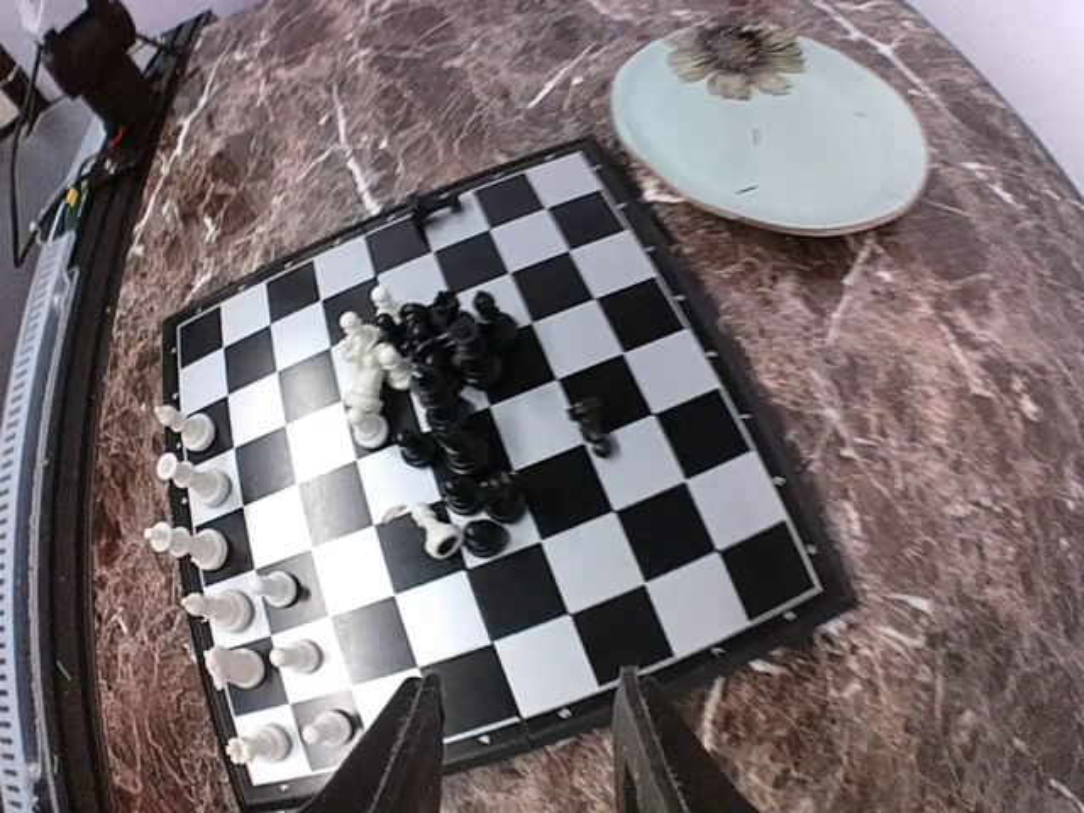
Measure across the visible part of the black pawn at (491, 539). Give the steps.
Real span ≈ 1.7 cm
Opposite edges: (464, 539), (507, 539)
Span in the image = 507 - 464 = 43 px
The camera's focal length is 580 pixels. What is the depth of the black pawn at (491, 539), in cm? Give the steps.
Distance = focal length × real span / span in the image = 580 × 1.7 / 43 = 22.9 cm
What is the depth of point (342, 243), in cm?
30.3
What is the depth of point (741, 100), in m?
0.319
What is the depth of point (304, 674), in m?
0.218
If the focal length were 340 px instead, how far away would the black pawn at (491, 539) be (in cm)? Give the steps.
Distance = focal length × real span / span in the image = 340 × 1.7 / 43 = 13.4 cm
